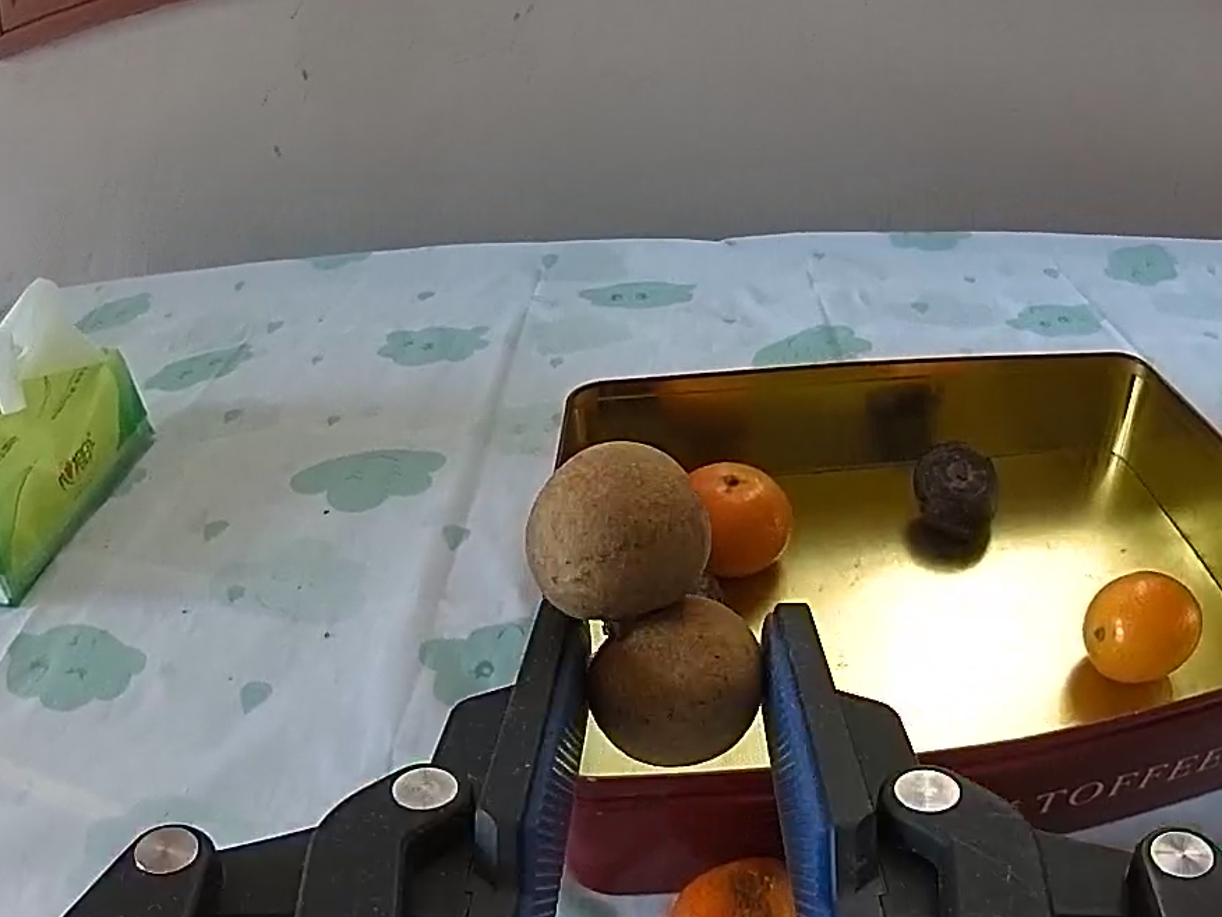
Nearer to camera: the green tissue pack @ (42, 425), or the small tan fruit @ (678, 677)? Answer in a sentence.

In the depth comparison of the green tissue pack @ (42, 425) and the small tan fruit @ (678, 677), the closer one is the small tan fruit.

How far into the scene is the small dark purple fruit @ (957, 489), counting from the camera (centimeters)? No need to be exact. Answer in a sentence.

The small dark purple fruit @ (957, 489) has a depth from the camera of 30 cm.

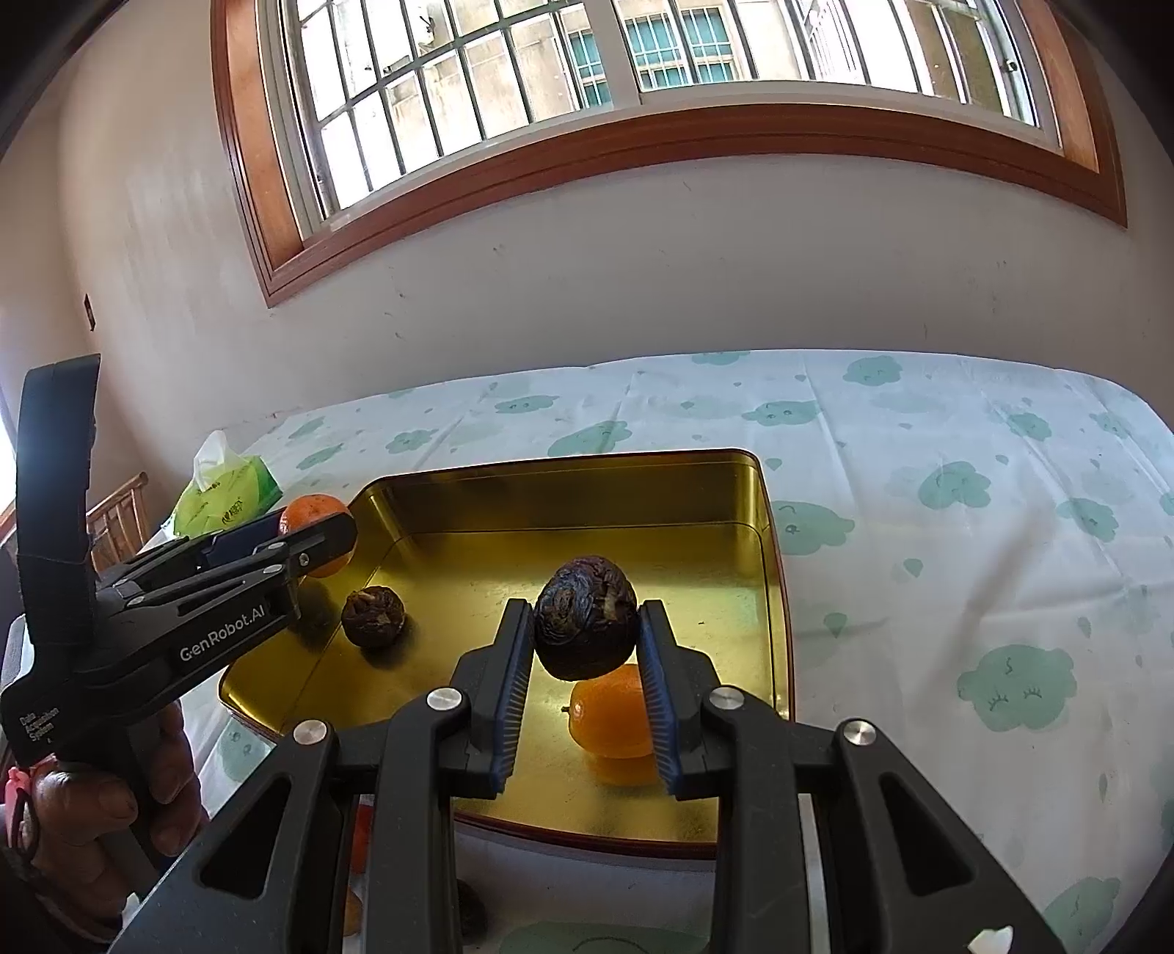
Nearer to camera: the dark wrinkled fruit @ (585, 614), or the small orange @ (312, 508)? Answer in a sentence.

In the depth comparison of the dark wrinkled fruit @ (585, 614) and the small orange @ (312, 508), the closer one is the dark wrinkled fruit.

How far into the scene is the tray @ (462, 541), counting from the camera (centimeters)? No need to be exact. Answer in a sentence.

The tray @ (462, 541) has a depth from the camera of 28 cm.

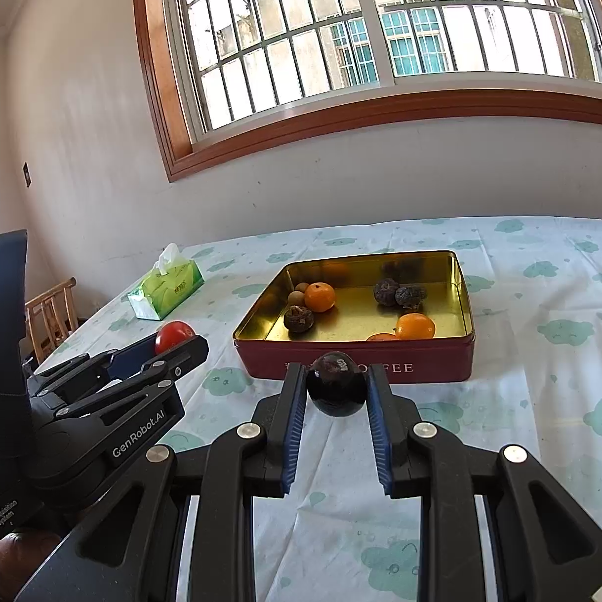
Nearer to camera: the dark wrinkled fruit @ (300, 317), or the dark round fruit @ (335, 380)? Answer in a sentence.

In the depth comparison of the dark wrinkled fruit @ (300, 317) and the dark round fruit @ (335, 380), the closer one is the dark round fruit.

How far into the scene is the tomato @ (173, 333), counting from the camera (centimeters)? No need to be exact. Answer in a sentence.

The tomato @ (173, 333) has a depth from the camera of 18 cm.

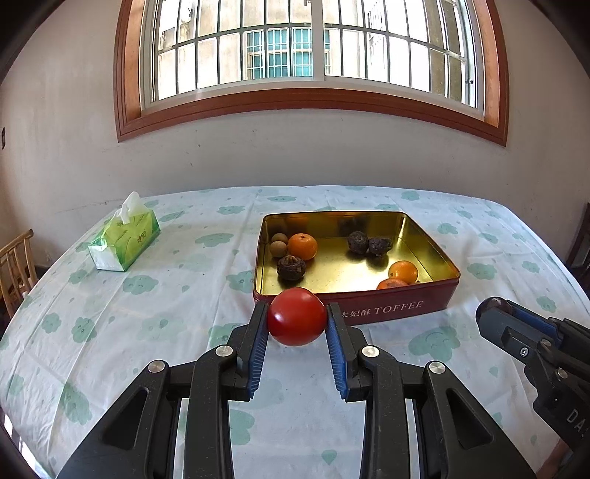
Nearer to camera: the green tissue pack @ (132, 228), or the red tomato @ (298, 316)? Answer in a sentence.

In the depth comparison of the green tissue pack @ (132, 228) and the red tomato @ (298, 316), the closer one is the red tomato.

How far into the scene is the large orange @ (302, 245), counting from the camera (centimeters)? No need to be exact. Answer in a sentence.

The large orange @ (302, 245) has a depth from the camera of 32 cm.

